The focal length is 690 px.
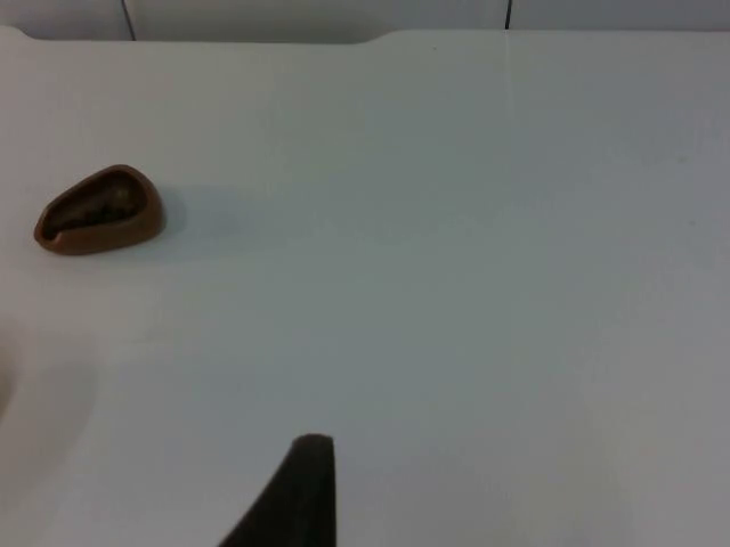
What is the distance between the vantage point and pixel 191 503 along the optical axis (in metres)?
0.40

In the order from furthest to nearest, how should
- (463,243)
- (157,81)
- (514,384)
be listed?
(157,81)
(463,243)
(514,384)

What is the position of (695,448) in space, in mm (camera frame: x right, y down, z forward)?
(194, 91, 412)

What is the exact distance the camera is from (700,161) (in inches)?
22.73

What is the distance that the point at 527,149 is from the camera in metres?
0.59

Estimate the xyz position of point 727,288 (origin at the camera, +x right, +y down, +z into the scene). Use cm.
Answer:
(25.3, -0.3, 48.9)

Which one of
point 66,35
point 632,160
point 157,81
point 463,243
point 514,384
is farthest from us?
point 66,35

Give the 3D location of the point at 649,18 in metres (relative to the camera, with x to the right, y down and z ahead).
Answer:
(0.287, -0.277, 0.705)

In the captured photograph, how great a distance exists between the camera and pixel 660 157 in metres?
0.58

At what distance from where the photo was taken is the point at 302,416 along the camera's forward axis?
1.423 feet

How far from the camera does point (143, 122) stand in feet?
2.09

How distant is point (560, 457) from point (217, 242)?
29.3cm

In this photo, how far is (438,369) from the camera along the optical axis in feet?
1.48

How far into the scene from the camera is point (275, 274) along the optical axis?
0.51 m

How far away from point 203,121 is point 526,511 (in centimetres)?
44.0

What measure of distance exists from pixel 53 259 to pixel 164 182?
0.11m

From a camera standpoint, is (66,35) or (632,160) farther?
(66,35)

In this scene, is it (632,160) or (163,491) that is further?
(632,160)

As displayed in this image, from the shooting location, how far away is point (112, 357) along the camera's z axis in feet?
1.54

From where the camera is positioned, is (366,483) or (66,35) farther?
(66,35)

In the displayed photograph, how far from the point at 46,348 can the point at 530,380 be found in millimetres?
324

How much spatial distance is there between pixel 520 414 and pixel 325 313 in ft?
0.49

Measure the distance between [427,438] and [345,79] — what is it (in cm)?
39.2
